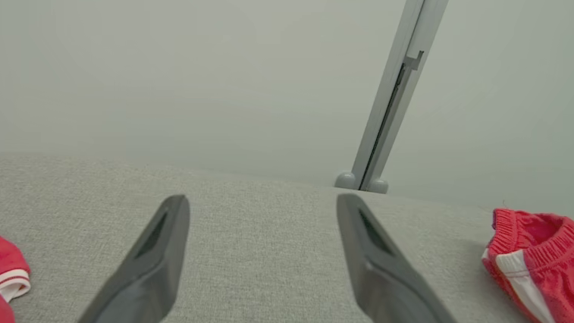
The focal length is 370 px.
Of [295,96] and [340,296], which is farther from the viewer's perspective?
[295,96]

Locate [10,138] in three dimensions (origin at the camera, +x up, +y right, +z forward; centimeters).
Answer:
(4.5, -52.9, 68.7)

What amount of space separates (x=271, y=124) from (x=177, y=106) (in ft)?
0.588

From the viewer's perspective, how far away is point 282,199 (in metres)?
0.389

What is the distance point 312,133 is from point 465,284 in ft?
1.541

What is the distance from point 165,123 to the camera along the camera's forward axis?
70.3 centimetres

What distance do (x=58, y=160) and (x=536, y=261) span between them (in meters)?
0.450

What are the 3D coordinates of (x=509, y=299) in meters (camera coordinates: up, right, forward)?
(-0.111, 0.180, 0.299)

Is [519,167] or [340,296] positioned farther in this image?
[519,167]

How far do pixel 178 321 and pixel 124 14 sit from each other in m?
0.559

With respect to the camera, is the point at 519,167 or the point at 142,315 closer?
the point at 142,315

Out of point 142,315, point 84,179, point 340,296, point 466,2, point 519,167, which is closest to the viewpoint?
point 142,315

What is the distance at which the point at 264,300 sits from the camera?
247 millimetres

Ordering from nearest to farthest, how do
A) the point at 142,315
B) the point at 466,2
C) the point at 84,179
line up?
the point at 142,315 → the point at 84,179 → the point at 466,2

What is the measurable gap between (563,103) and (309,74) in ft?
1.668

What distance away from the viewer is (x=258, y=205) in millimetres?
365

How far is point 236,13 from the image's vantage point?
2.068 ft

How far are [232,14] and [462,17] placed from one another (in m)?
0.398

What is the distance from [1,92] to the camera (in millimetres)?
647

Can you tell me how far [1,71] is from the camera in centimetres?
63.2

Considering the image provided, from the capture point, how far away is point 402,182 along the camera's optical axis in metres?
0.803

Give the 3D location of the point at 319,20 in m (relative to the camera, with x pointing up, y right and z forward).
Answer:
(0.240, 0.057, 0.649)

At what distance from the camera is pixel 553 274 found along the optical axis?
0.264 meters
